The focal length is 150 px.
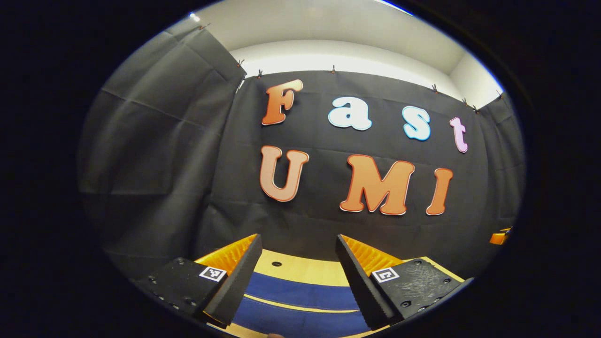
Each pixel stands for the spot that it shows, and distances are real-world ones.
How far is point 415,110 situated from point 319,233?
1.079 meters

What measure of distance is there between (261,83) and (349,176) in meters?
0.958

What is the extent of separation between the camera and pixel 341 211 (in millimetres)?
735

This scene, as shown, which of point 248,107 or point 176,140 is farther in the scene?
point 248,107

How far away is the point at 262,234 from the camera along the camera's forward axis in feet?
2.775

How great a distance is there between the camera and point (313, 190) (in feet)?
2.545

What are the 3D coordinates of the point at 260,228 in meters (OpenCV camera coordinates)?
(-0.245, 0.403, 0.849)

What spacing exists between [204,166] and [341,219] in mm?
837

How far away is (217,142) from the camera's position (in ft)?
2.685

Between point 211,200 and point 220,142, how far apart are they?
0.423 m

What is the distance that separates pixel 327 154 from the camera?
2.521ft

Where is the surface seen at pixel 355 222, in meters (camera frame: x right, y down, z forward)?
(0.291, 0.302, 0.711)

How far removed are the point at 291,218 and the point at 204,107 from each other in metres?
0.874

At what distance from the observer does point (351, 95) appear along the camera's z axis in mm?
795

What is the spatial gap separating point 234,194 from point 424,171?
44.50 inches

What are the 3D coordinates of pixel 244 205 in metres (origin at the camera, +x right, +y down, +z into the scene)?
(-0.335, 0.235, 0.844)

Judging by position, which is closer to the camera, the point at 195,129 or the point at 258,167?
the point at 195,129

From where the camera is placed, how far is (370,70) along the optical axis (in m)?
0.808

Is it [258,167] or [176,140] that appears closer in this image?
[176,140]

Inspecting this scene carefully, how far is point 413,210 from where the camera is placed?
63.5 cm

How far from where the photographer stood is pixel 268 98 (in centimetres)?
88.4
